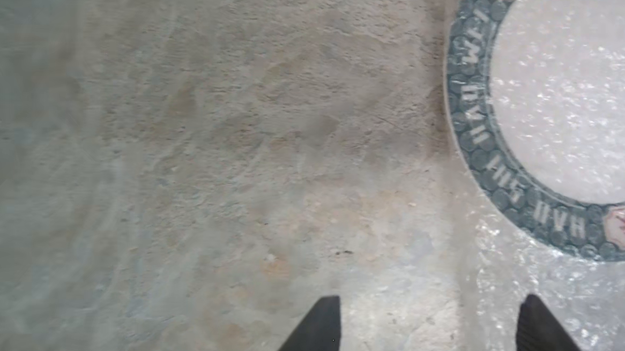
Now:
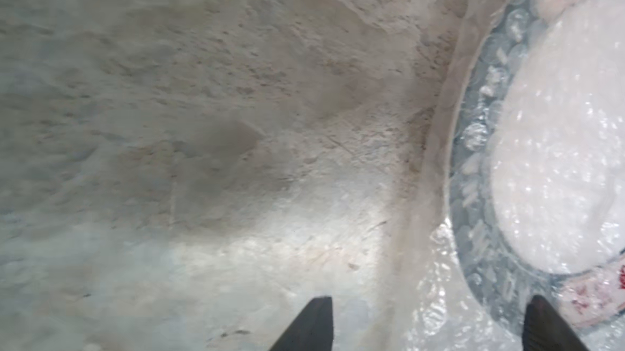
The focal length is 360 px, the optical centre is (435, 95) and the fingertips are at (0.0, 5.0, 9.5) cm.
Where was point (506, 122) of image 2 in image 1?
[501, 78]
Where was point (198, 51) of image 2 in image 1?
[300, 81]
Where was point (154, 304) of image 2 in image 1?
[297, 230]
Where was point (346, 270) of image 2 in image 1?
[407, 208]
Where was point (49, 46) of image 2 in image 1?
[239, 94]
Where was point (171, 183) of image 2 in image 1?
[297, 155]
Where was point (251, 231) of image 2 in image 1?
[342, 182]
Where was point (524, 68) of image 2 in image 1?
[502, 35]
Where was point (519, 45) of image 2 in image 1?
[487, 22]
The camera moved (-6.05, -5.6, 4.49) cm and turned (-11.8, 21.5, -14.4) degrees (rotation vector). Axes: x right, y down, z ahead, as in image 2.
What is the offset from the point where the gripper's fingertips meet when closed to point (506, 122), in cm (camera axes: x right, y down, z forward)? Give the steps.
Same point in image 1: (501, 78)
Lens distortion: small
Corrected for the turn = (501, 78) rotated by (11.8, -21.5, 14.4) degrees = (377, 2)
Shift in x = 377 - 506 = -129 px
Pixels from centre = 377 - 435 = -58 px
Depth = (focal length * move right - pixels from centre * move ahead) / shift = (360 * (-6.05) - (-58) * 4.49) / (-129) = (-2178 - (-260.42)) / (-129) = -1917.58 / (-129) = 14.9 cm
Right of the camera = (x - centre x) * depth / focal length = (506 - 435) * 14.9 / 360 = 2.9 cm
Down from the camera = (y - centre y) * depth / focal length = (122 - 95) * 14.9 / 360 = 1.1 cm
Offset = (right, down, depth) - fingertips = (2.9, 1.1, 14.9) - (0.0, 5.0, 9.5) = (2.9, -3.9, 5.4) cm
Between the fingers? no
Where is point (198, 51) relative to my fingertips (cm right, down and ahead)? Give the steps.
Same point in image 1: (300, 81)
Lens distortion: small
Corrected for the turn = (300, 81) rotated by (11.8, -21.5, 14.4) degrees = (122, -74)
Shift in y = -74 - 51 = -125 px
Pixels from centre = -74 - 95 = -169 px
Depth = (focal length * move down - pixels from centre * move ahead) / shift = (360 * (-5.6) - (-169) * 4.49) / (-125) = (-2016 - (-758.81)) / (-125) = -1257.19 / (-125) = 10.1 cm
Right of the camera = (x - centre x) * depth / focal length = (198 - 435) * 10.1 / 360 = -6.6 cm
Down from the camera = (y - centre y) * depth / focal length = (51 - 95) * 10.1 / 360 = -1.2 cm
Offset = (right, down, depth) - fingertips = (-6.6, -1.2, 10.1) - (0.0, 5.0, 9.5) = (-6.6, -6.2, 0.6) cm
Between the fingers? no
